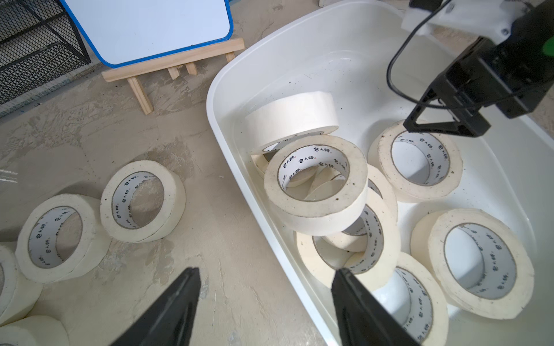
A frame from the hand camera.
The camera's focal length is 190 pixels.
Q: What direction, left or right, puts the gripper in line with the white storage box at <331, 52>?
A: right
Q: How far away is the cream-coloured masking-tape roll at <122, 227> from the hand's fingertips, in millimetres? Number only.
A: 275
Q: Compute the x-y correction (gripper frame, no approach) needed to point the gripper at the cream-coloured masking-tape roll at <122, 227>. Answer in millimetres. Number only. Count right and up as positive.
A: [-206, -106]
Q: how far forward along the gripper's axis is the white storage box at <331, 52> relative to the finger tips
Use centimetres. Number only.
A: 31.8
